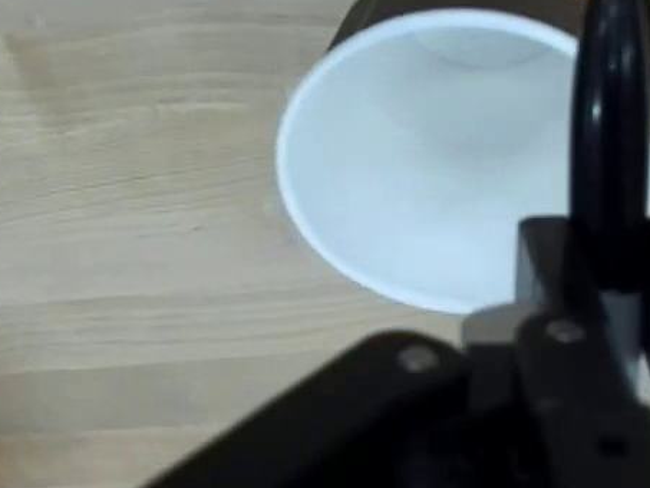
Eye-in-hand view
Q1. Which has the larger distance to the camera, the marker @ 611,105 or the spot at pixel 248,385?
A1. The spot at pixel 248,385 lies farther out.

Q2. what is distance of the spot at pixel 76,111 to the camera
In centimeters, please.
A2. Depth: 38.7 cm.

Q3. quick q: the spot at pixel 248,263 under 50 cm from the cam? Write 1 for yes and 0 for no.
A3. 1

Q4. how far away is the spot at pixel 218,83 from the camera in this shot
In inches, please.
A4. It's roughly 14.5 in from the lens.

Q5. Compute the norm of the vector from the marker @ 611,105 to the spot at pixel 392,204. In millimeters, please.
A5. Close to 134 mm.

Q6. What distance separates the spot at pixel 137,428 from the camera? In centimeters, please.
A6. Looks like 51.3 cm.

